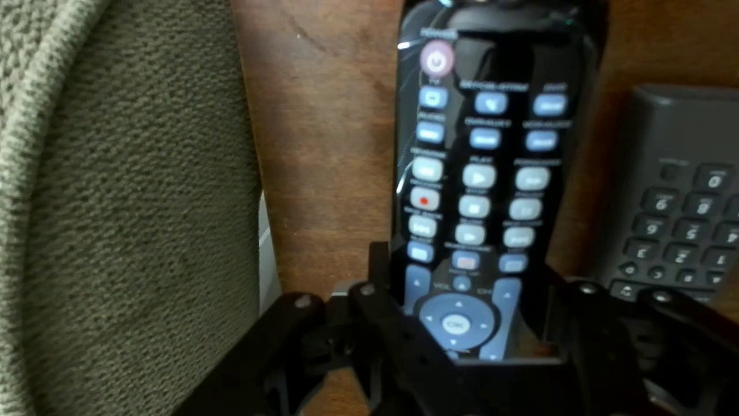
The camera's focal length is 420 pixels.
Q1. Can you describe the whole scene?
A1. A black gripper is at a glossy black remote with many buttons, above a brown wooden surface. A dark grey keypad device lies to the right, with its digits appearing upside down. On the left is something covered in grey-green woven fabric, which looks like part of a sofa or chair.

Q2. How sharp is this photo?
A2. It is somewhat blurry, so the small lettering is hard to read.

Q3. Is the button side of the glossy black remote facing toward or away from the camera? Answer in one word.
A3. Toward

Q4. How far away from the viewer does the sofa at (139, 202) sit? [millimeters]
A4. 139

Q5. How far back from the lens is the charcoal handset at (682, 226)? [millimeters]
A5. 147

